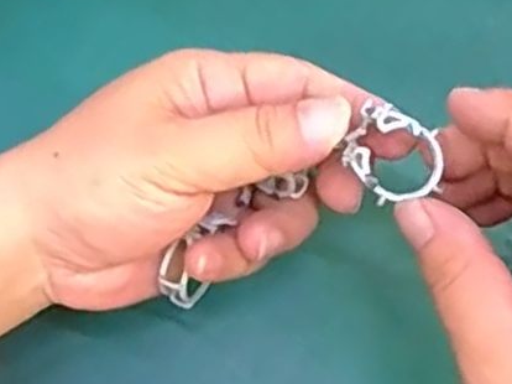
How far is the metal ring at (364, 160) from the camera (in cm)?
24.8
